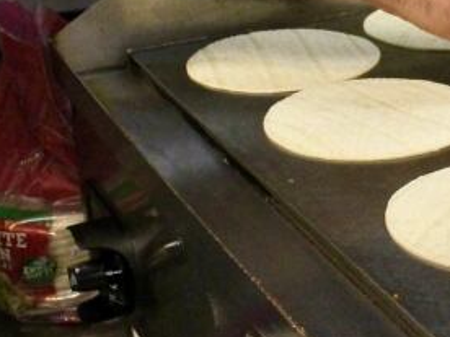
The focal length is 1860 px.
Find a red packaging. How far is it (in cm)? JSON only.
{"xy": [15, 178], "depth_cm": 137.7}
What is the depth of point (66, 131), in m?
1.40
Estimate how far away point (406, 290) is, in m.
1.08
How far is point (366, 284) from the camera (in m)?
1.09
